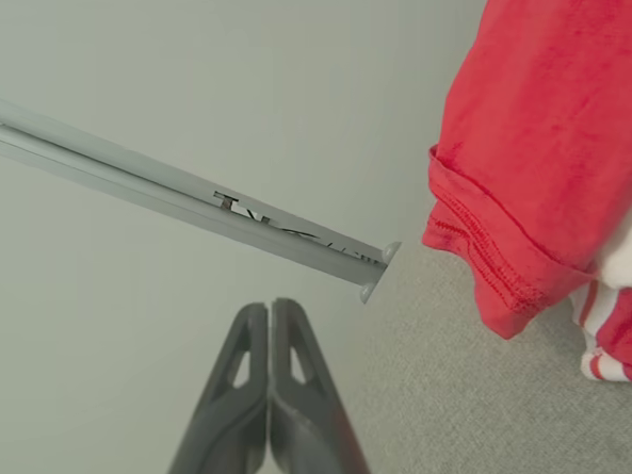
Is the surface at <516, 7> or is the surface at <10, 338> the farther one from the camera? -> The surface at <10, 338>.
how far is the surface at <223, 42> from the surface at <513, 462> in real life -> Around 581 mm.
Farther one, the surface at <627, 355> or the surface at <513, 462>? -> The surface at <513, 462>.
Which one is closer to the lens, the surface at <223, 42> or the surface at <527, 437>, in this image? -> The surface at <527, 437>.
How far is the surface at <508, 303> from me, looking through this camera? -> Around 198 mm.
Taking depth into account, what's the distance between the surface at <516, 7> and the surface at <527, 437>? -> Around 189 mm.
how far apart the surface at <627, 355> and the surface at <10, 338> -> Around 833 mm.
